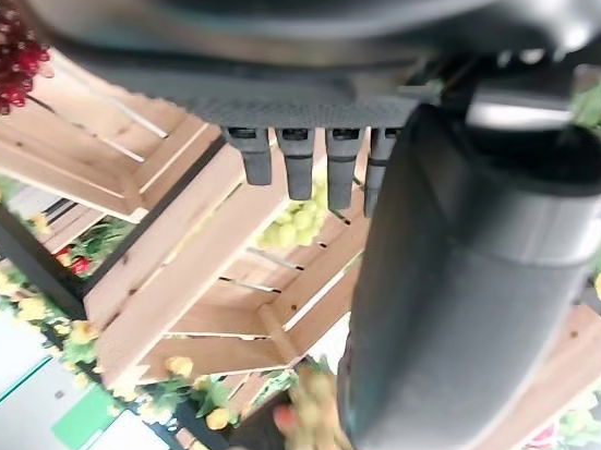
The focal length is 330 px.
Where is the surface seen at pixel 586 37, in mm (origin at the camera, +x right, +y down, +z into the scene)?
(41, -27, 46)

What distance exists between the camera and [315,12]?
45 millimetres

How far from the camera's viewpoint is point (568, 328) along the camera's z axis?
359 millimetres

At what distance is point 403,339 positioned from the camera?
0.066 meters

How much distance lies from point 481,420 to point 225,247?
302mm

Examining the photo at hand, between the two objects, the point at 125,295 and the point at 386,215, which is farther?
the point at 125,295

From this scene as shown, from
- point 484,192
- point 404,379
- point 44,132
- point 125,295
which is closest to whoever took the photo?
point 484,192

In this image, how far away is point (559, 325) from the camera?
0.060 metres

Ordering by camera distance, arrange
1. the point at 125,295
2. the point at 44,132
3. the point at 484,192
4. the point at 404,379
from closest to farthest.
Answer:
the point at 484,192
the point at 404,379
the point at 125,295
the point at 44,132

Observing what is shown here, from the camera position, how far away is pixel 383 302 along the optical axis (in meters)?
0.070

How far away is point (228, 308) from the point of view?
659mm

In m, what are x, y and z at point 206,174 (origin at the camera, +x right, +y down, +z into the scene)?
(-0.107, -0.058, 0.389)

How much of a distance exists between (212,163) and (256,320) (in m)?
0.413

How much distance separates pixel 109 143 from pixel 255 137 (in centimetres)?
59.9

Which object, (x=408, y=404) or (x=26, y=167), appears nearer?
(x=408, y=404)

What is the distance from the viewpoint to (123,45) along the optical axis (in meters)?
0.053

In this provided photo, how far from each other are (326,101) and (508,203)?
0.125 feet

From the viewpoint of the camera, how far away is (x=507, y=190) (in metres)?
0.046

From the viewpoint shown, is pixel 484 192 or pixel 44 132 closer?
pixel 484 192

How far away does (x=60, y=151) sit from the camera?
22.50 inches

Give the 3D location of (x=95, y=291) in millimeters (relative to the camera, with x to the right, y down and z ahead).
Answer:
(-254, 83, 425)

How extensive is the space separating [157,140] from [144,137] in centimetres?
2.3

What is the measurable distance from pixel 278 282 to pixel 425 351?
2.098 feet
